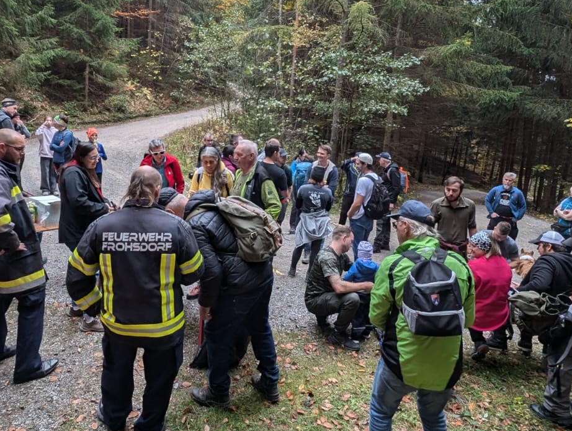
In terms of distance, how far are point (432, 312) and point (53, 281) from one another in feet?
17.4

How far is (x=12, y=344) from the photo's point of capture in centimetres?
446

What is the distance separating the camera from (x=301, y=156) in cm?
1038

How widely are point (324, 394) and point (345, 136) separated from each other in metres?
12.1

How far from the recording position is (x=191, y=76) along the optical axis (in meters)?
24.0

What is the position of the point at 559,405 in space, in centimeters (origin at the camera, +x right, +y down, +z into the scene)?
(268, 183, 447)

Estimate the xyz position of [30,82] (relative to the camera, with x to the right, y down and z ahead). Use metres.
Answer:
(-10.01, -5.21, 14.88)

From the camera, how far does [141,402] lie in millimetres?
4007

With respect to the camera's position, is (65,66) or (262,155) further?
(65,66)

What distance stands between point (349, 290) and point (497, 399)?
1.88 metres

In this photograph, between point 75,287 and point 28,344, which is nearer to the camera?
point 75,287

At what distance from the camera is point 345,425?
13.4 feet

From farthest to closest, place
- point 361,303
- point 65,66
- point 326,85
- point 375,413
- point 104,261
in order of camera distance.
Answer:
point 65,66, point 326,85, point 361,303, point 375,413, point 104,261

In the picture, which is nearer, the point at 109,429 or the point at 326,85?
the point at 109,429

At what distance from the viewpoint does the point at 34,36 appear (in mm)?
15262

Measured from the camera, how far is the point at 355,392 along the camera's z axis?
457cm

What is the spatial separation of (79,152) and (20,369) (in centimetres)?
221

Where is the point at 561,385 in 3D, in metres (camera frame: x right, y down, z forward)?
(2.66, 1.62, 4.40)

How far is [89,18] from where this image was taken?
17.7 meters

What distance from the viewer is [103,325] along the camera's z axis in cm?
293

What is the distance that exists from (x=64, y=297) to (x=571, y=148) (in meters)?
20.7

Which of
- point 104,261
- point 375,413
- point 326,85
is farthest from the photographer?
point 326,85

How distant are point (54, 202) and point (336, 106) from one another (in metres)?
9.60
